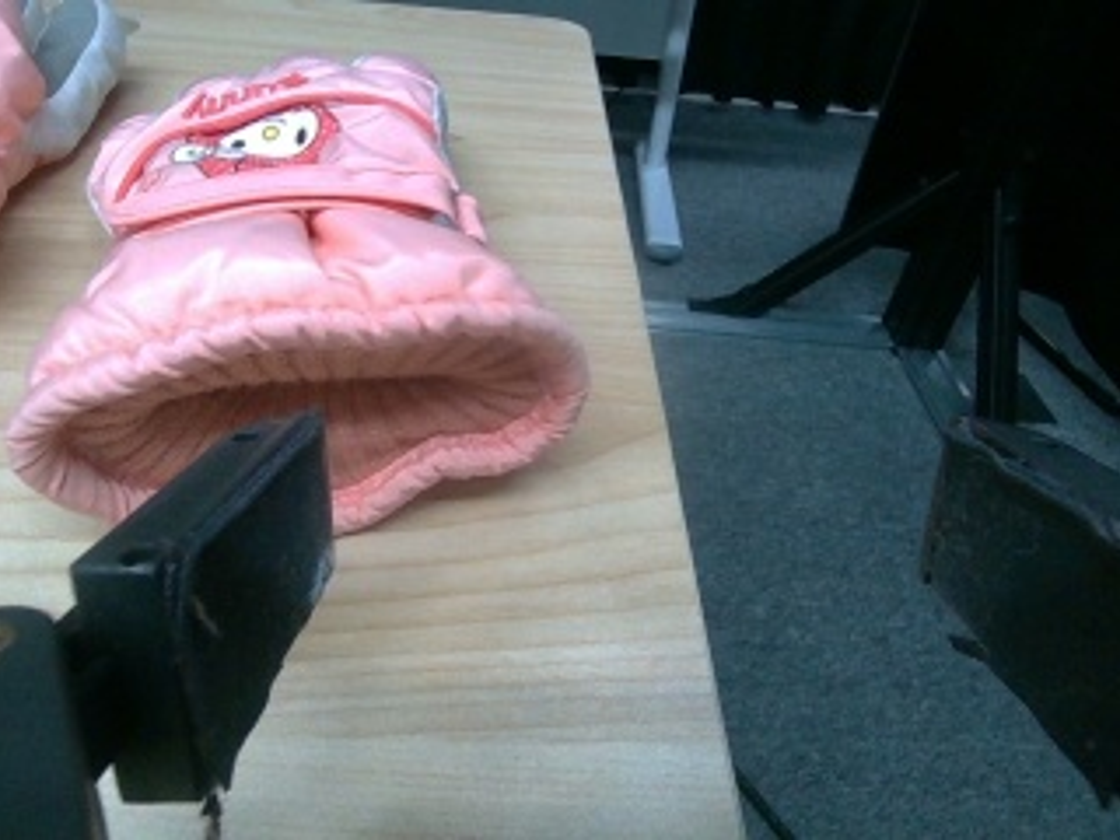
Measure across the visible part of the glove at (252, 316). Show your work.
Actual size ~ 9.0 cm
Edge pixels: (18, 409), (480, 227)
Apparent size = sqrt((480 - 18)**2 + (409 - 227)**2) = 497 px
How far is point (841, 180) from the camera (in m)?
1.745
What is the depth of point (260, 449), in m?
0.081
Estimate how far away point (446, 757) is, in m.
0.124
